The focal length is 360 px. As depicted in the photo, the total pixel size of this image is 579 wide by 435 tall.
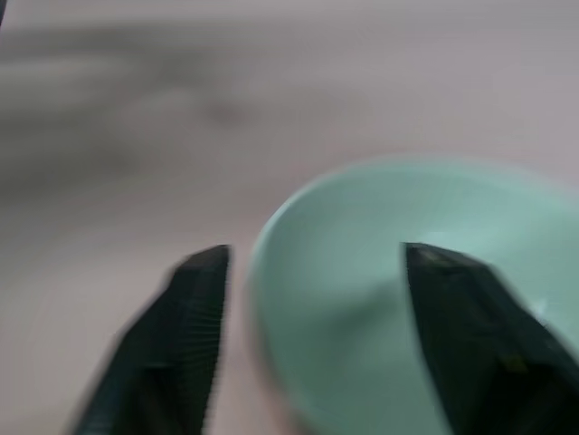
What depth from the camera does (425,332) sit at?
87 mm

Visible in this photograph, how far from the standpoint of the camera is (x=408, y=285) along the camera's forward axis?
0.106 m

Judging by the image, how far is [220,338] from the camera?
8.6 centimetres

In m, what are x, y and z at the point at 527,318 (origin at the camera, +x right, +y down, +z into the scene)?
(0.045, 0.019, 0.065)

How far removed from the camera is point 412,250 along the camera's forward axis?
10.0 centimetres

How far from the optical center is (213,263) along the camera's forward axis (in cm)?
8.5

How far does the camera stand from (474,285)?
2.81 inches

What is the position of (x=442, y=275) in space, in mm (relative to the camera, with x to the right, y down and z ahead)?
(35, 13, 79)

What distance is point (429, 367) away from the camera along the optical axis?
0.088 metres

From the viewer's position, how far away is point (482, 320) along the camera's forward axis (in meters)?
0.065

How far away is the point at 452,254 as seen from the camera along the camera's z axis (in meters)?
0.088
